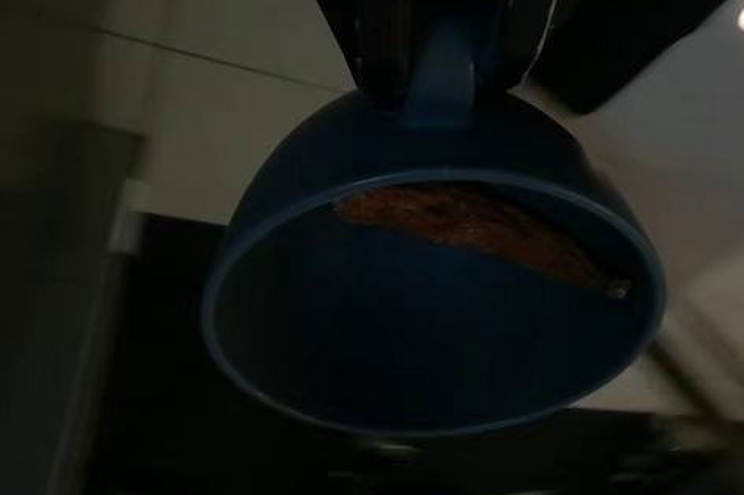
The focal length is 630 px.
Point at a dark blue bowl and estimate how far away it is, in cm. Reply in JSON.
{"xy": [363, 328], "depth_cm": 16.7}
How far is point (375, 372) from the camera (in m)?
0.159
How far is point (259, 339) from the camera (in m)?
0.137
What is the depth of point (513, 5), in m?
0.074
